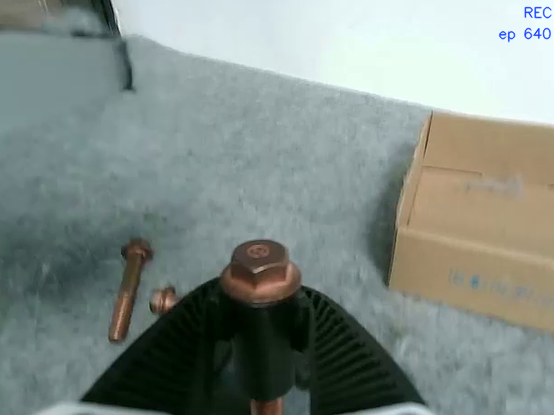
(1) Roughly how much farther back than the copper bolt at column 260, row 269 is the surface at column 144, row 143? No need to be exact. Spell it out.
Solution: Thirty-two centimetres
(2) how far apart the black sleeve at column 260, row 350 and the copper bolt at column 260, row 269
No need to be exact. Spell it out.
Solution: Two centimetres
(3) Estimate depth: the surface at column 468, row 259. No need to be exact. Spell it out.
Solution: Twenty-two centimetres
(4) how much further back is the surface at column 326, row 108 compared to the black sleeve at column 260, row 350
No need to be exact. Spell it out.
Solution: Thirty-seven centimetres
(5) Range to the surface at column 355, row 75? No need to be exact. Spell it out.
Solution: Fifty centimetres
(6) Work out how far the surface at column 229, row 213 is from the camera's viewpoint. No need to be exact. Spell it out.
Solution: Thirty-three centimetres
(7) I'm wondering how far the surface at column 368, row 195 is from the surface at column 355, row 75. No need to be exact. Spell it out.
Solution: Twenty-three centimetres
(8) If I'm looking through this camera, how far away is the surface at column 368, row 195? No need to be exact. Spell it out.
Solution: Thirty-four centimetres
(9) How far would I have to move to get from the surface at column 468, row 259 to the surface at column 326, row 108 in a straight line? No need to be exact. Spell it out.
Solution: Thirty centimetres
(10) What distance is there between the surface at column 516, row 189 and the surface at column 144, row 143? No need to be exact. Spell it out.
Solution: Thirty-five centimetres
